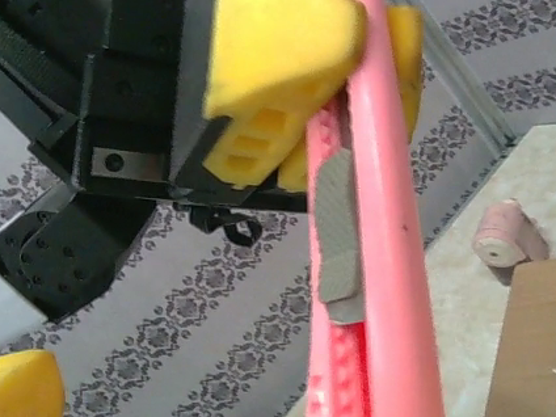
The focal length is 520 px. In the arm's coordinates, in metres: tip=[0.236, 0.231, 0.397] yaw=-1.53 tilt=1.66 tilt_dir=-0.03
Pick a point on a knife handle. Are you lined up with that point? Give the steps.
Knife handle: pixel (380, 255)
Where the gripper would land, going straight down: (344, 408)
Gap right in the image ≈ 0.022 m
Gap up in the image ≈ 0.007 m
Image right, in the arm's axes = (cos(yaw), sin(yaw)) = (cos(-1.53), sin(-1.53)) = (0.041, -0.999)
Image up, in the arm's axes = (-sin(yaw), cos(yaw)) = (0.999, 0.041)
Move = gap right × image right + gap up × image up = 0.022 × (0.041, -0.999) + 0.007 × (0.999, 0.041) = (0.008, -0.022) m
Goal = tip + move = (0.236, 0.231) + (0.008, -0.022) = (0.244, 0.209) m
Distance to move = √(0.008² + (-0.022)²) = 0.023 m
Lined up (within 0.02 m)? 0.023 ≥ 0.02, so no
